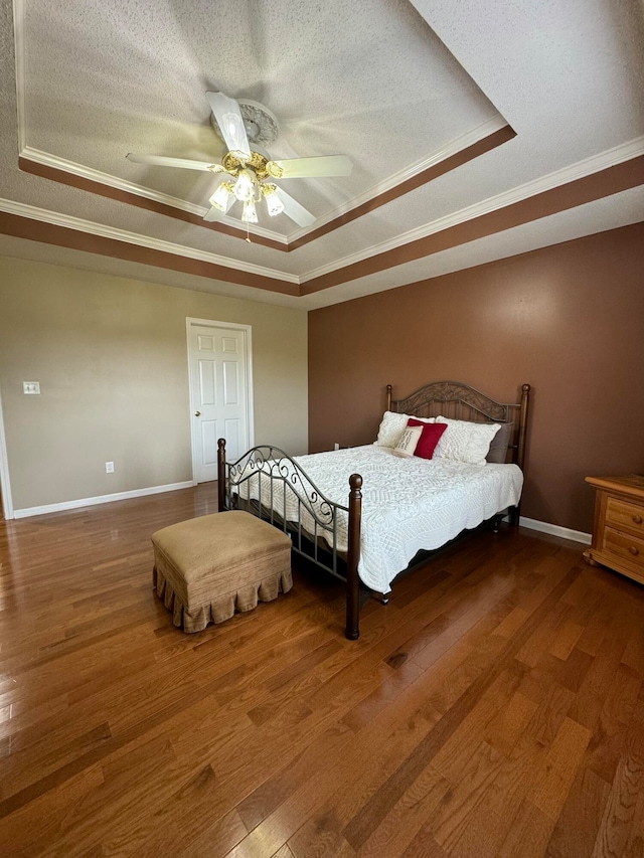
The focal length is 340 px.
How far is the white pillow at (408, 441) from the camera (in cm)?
337.7
